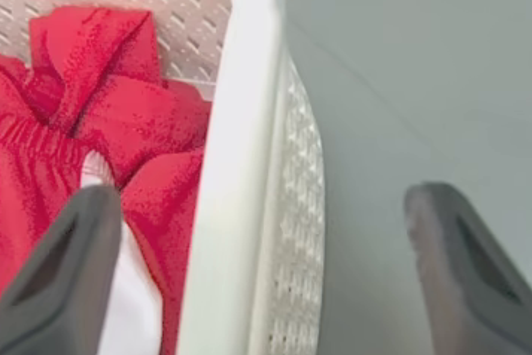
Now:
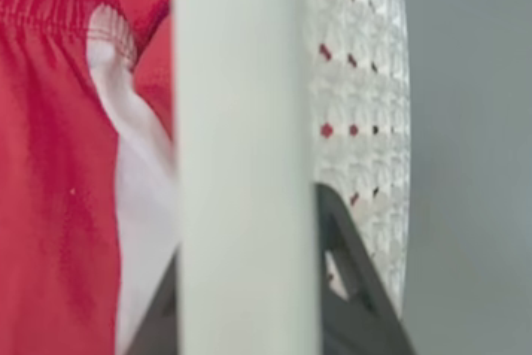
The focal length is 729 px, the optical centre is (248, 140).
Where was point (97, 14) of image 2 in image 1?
[90, 155]
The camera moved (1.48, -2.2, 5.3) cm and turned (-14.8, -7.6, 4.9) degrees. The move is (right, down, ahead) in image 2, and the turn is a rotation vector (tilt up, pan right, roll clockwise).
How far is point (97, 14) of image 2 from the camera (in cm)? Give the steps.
Match in image 1: (90, 155)
Lens distortion: small
With the camera's turn undone = (90, 155) rotated by (14.8, 7.6, -4.9) degrees = (180, -25)
Shift in x = 180 - 97 = 83 px
Pixels from centre = 180 - 248 = -68 px
Depth = (focal length * move right - pixels from centre * move ahead) / shift = (729 * 1.48 - (-68) * 5.3) / 83 = (1078.92 - (-360.4)) / 83 = 1439.32 / 83 = 17.3 cm
